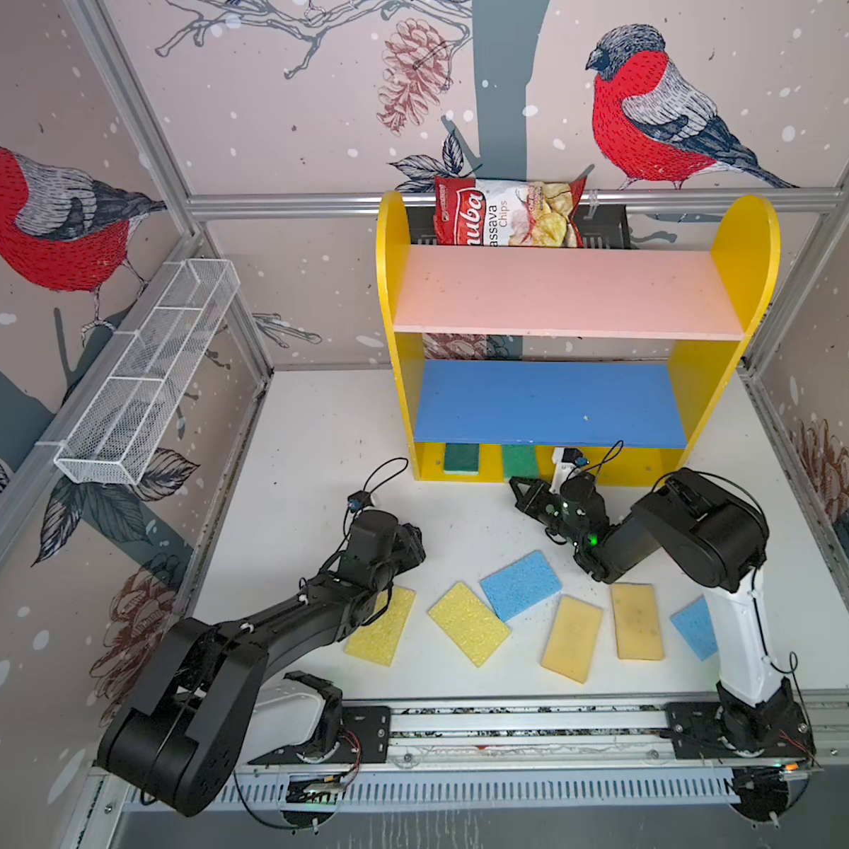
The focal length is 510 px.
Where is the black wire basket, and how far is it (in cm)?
(598, 226), 92.8 cm
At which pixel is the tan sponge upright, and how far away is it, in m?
(636, 627), 0.837 m
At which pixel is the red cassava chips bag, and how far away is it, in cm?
(471, 211), 87.4 cm
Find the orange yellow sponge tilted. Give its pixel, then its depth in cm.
(569, 651), 81.6 cm
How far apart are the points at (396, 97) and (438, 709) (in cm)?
96.9
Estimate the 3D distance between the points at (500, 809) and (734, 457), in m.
0.760
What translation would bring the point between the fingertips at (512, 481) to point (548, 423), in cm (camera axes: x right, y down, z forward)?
6.3, -11.4, -5.6
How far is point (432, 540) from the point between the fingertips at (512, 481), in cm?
19.0
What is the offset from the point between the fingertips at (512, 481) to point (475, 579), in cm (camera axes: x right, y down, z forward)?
-7.0, 15.8, -10.0
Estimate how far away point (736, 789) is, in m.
0.707
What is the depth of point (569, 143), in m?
0.900
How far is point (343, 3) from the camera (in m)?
0.752
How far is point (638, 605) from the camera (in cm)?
86.3
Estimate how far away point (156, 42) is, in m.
0.772
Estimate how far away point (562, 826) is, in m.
0.686
